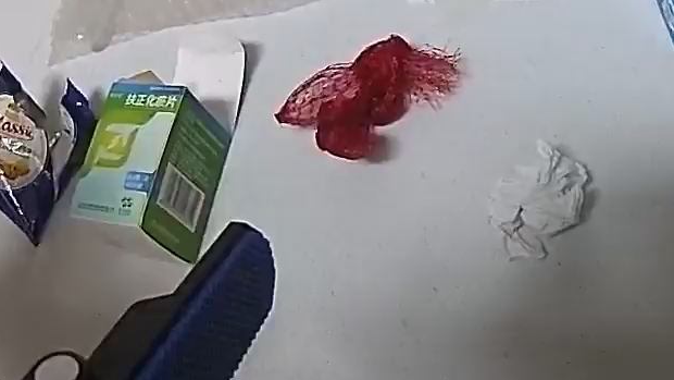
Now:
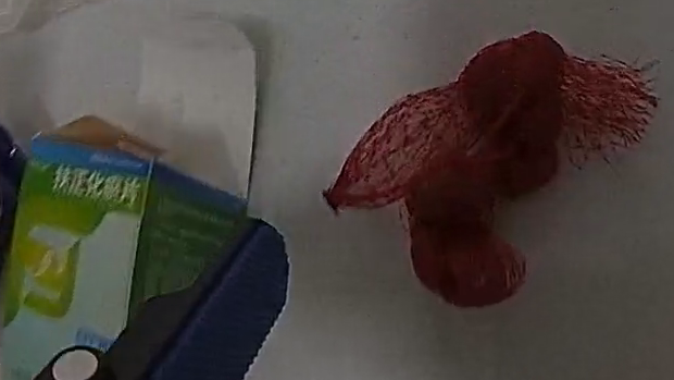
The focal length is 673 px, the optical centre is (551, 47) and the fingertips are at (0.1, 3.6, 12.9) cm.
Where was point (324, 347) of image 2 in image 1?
[263, 191]
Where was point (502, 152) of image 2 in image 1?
[372, 99]
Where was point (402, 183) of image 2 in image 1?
[317, 112]
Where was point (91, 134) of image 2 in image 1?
[148, 81]
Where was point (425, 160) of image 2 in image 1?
[330, 100]
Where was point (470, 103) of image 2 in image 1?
[357, 74]
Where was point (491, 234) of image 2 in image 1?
[363, 135]
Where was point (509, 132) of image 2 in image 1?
[377, 89]
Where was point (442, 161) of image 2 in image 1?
[340, 101]
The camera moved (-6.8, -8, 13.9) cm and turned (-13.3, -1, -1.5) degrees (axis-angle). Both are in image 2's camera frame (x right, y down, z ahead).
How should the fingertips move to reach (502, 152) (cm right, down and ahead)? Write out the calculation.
Match in image 1: (372, 99)
Lens distortion: small
Corrected for the turn = (372, 99) rotated by (13.3, 1, 1.5) degrees = (384, -63)
Shift in y = -63 − 152 = -215 px
Pixels from centre = -63 − 47 = -110 px
Depth = (focal length × move down − pixels from centre × move ahead) ÷ shift = (673 × (-8) − (-110) × 13.9) ÷ (-215) = (-5384 − (-1529)) ÷ (-215) = -3855 ÷ (-215) = 17.9 cm
Right of the camera = (x − centre x) × depth ÷ focal length = (502 − 551) × 17.9 ÷ 673 = -1.3 cm
Down from the camera = (y − centre y) × depth ÷ focal length = (152 − 47) × 17.9 ÷ 673 = 2.8 cm
Offset = (right, down, depth) − fingertips = (-1.3, 2.8, 17.9) − (0.1, 3.6, 12.9) = (-1.4, -0.8, 5.0) cm
Would closing now pinch that exact spot? no
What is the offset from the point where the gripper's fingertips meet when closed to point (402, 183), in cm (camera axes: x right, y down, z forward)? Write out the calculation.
Match in image 1: (317, 112)
Lens distortion: small
Corrected for the turn = (317, 112) rotated by (13.3, 1, 1.5) degrees = (329, -51)
Shift in y = -51 − 183 = -234 px
Pixels from centre = -51 − 47 = -98 px
Depth = (focal length × move down − pixels from centre × move ahead) ÷ shift = (673 × (-8) − (-98) × 13.9) ÷ (-234) = (-5384 − (-1362.2)) ÷ (-234) = -4021.8 ÷ (-234) = 17.2 cm
Right of the camera ≈ -3.9 cm
Down from the camera ≈ 3.6 cm
Offset = (right, down, depth) − fingertips = (-3.9, 3.6, 17.2) − (0.1, 3.6, 12.9) = (-4.0, 0.0, 4.3) cm
Would closing now pinch that exact spot? no
